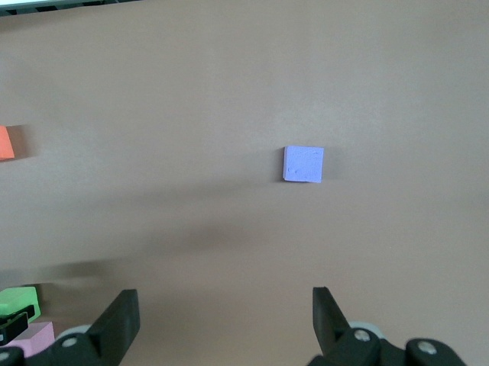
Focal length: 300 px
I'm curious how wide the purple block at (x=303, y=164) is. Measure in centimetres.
Roughly 6.4 centimetres

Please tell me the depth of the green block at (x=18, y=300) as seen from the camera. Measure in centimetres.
Roughly 53.9 centimetres

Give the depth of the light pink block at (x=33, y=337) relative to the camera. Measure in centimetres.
Roughly 50.0 centimetres

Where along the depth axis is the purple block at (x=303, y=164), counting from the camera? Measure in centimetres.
Roughly 49.2 centimetres

